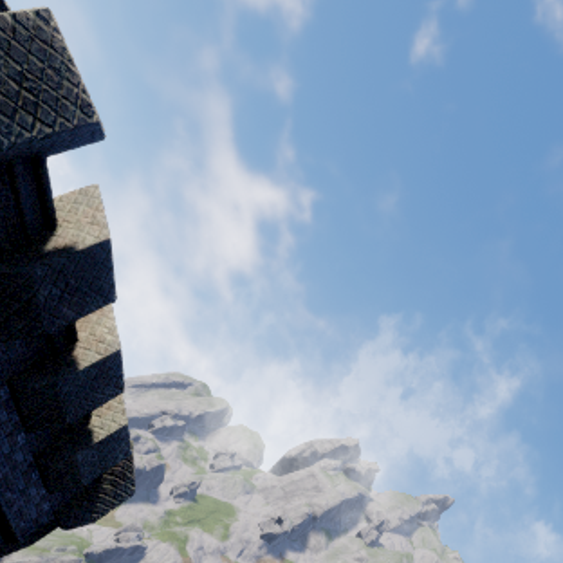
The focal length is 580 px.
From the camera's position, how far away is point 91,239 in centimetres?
818

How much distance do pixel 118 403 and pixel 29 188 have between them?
594cm

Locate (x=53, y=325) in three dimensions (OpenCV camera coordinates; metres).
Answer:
(-3.37, 0.68, 8.51)

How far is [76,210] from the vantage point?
28.1 feet

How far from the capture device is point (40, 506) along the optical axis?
12399 mm

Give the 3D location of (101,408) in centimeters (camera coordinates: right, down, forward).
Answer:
(-375, 268, 1194)

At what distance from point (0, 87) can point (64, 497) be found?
9730 millimetres

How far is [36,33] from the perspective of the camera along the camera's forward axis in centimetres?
664

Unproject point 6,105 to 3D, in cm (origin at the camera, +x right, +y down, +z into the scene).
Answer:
(-297, -188, 638)

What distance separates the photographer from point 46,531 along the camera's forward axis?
1301cm

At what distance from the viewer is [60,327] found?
8643mm

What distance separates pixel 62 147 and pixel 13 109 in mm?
1064

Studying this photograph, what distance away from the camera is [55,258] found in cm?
782

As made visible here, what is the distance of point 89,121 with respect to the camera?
22.6 feet

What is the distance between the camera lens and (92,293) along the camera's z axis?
8.69m

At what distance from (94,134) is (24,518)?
903 cm

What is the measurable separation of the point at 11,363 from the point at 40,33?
5.05 m
